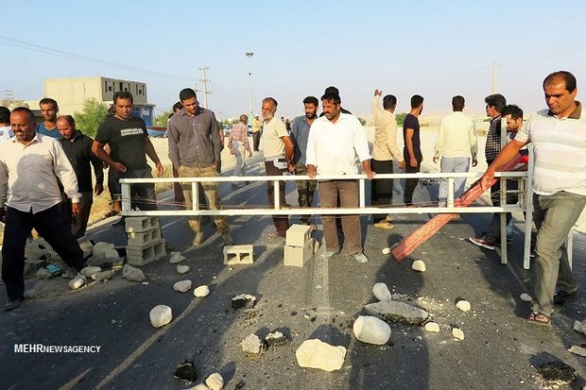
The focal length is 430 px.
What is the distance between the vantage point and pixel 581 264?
5176 mm

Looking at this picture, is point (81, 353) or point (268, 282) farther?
point (268, 282)

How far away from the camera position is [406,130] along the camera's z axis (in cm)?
722

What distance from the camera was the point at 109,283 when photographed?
4949 mm

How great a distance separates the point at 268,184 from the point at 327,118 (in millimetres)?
1885

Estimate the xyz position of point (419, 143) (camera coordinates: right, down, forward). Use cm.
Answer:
(215, -89, 736)

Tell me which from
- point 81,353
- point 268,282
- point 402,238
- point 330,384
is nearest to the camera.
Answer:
point 330,384

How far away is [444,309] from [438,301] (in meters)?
0.17

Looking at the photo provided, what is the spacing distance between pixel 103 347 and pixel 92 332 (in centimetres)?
35

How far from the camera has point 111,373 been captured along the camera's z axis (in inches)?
124

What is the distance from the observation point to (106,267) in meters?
5.47

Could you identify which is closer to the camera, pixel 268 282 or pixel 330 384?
pixel 330 384

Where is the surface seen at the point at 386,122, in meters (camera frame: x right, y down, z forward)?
(1.49, -1.16, 6.91)

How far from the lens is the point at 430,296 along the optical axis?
14.4 feet

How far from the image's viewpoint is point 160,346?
11.6 feet

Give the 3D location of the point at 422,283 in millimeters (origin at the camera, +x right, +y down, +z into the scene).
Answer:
(1405, 968, 4699)

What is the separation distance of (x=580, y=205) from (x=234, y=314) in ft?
10.4

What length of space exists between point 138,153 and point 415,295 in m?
4.32

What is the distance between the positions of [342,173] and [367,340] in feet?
8.24

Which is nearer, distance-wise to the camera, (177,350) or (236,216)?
(177,350)

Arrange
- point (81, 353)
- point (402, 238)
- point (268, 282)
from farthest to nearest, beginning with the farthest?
point (402, 238)
point (268, 282)
point (81, 353)

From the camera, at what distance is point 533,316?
12.2ft

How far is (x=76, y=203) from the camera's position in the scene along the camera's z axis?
15.7ft
